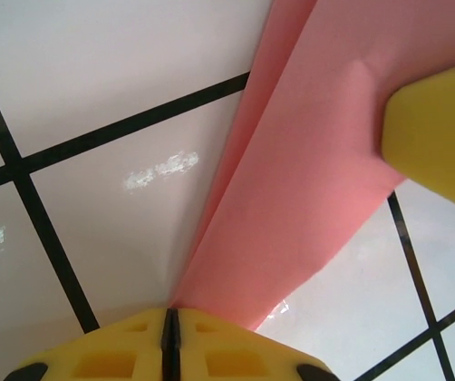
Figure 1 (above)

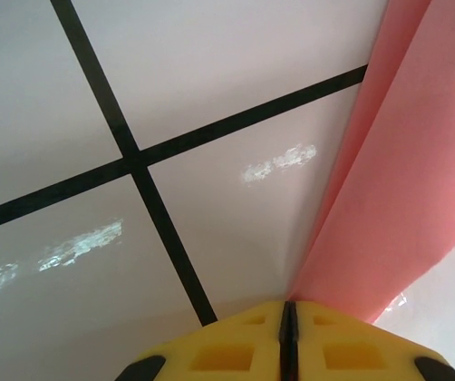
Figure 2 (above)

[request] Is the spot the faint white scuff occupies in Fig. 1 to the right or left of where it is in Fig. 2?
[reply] Left.
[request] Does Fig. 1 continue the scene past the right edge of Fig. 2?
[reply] Yes.
